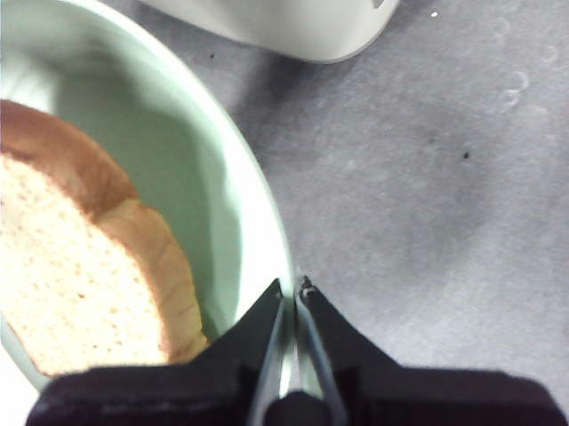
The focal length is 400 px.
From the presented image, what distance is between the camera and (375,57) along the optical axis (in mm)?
297

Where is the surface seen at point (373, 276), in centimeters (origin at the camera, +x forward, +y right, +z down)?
(28.1, 5.8, 4.6)

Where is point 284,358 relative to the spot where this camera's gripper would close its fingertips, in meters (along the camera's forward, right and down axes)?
(-0.019, -0.002, 0.016)

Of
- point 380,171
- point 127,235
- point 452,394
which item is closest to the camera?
point 452,394

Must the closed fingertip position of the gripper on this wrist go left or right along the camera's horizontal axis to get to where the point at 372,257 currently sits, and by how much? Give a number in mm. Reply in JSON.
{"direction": "right", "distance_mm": 57}

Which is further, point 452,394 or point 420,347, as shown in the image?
point 420,347

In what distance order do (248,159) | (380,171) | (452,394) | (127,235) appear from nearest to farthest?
(452,394) < (248,159) < (127,235) < (380,171)

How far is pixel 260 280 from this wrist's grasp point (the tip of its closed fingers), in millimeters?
23

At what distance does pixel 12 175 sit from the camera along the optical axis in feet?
0.450

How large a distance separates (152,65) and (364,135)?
18.3 cm

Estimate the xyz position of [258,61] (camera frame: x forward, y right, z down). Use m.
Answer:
(0.329, -0.027, -0.123)

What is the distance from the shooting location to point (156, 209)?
0.170 metres

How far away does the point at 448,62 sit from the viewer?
0.914 feet

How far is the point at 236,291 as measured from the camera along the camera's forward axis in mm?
164

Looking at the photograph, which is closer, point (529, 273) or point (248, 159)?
point (248, 159)

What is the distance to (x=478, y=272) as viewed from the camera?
25.9 centimetres

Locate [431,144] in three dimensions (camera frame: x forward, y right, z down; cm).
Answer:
(27.7, 9.7, -4.7)

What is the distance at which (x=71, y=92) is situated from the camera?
0.164m

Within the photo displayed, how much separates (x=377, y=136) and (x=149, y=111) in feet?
0.585

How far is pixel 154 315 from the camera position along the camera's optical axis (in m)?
0.147

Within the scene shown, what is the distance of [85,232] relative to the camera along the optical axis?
139 millimetres

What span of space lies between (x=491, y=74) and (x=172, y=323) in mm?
252

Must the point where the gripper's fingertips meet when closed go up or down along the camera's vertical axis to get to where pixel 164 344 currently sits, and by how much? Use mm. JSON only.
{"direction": "down", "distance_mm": 25}

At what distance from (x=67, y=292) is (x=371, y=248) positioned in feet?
0.626

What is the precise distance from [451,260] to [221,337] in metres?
0.213

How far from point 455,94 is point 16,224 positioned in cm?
26.3

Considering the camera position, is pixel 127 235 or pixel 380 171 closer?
pixel 127 235
